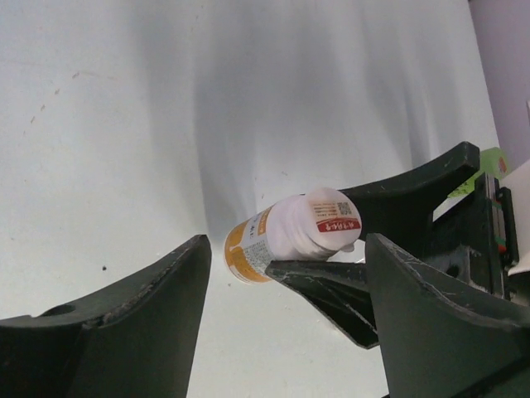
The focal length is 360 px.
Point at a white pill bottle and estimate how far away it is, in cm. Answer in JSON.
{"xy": [306, 228], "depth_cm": 20.1}
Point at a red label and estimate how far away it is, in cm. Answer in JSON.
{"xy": [338, 224], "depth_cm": 20.4}
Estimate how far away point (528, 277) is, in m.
0.192
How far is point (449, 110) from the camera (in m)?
0.603
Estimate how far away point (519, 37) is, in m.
0.752
